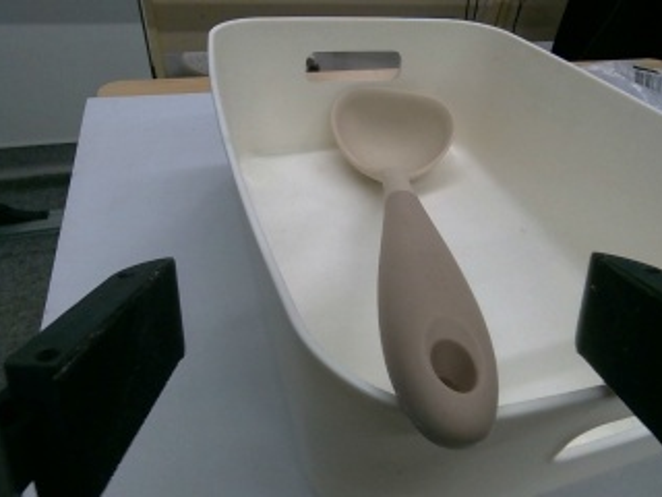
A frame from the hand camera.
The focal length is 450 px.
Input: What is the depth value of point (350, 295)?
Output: ~23.4 centimetres.
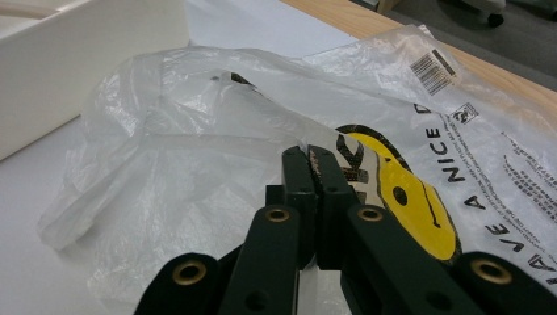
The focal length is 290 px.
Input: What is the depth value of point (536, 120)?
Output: ~23.9 centimetres.
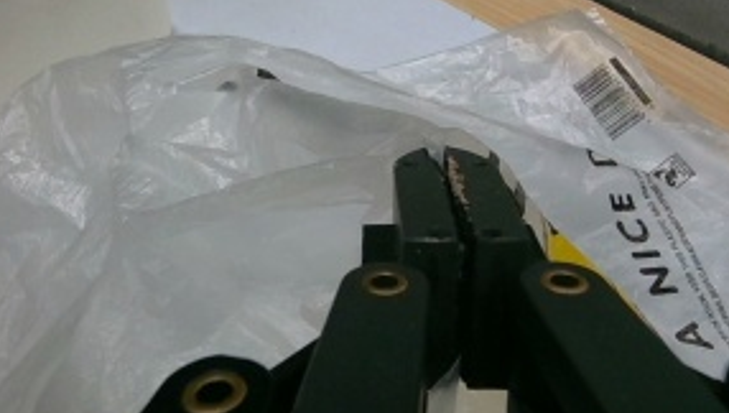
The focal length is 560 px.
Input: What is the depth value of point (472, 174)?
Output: ~10.3 centimetres.
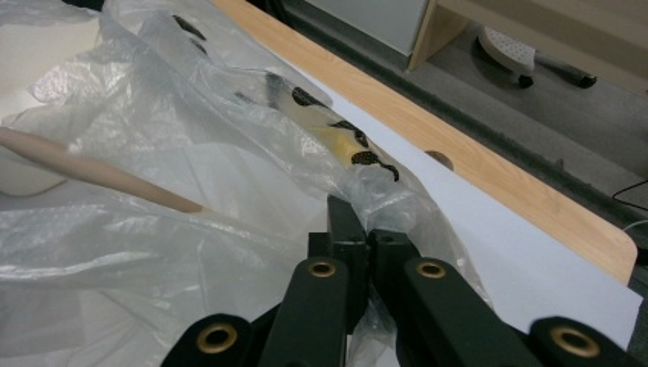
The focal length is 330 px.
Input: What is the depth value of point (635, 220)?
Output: ~119.2 centimetres.
